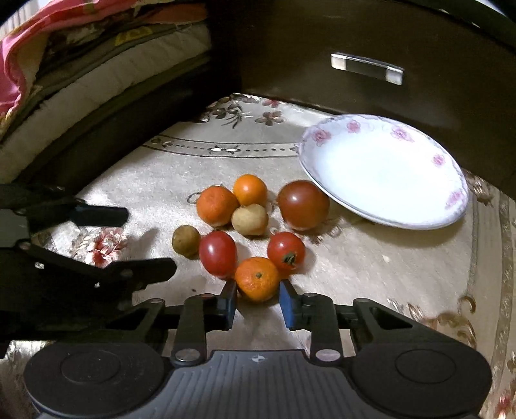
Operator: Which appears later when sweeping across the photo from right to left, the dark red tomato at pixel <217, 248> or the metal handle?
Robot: the dark red tomato
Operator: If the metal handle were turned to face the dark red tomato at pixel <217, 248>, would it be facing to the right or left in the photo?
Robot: left
